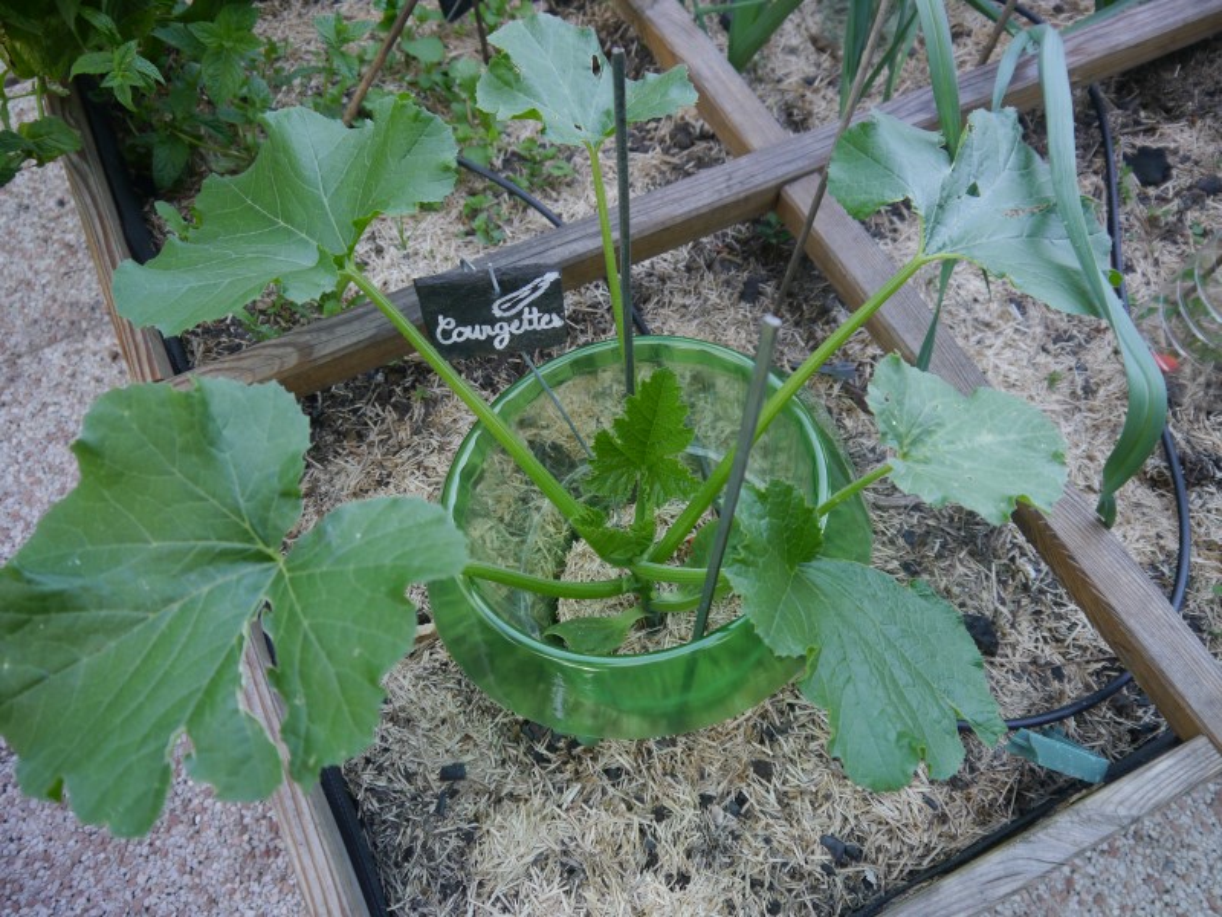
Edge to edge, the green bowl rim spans 24.0 cm.
